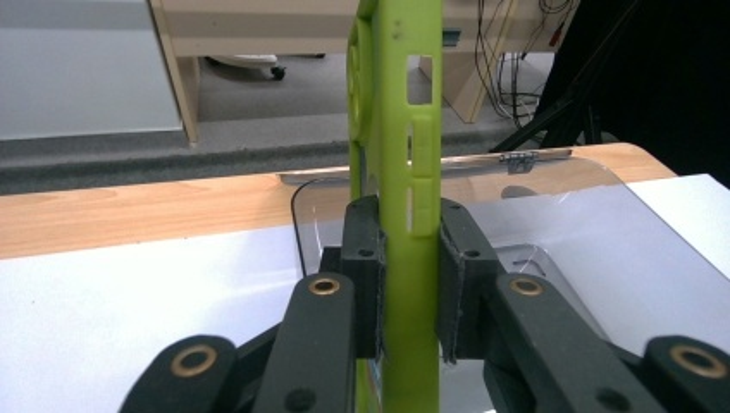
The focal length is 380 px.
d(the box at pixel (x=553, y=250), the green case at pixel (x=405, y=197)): 302 millimetres
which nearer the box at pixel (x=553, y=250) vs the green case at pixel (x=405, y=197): The green case
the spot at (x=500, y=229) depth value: 337 millimetres
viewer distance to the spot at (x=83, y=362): 232 millimetres
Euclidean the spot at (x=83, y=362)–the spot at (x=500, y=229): 325 millimetres
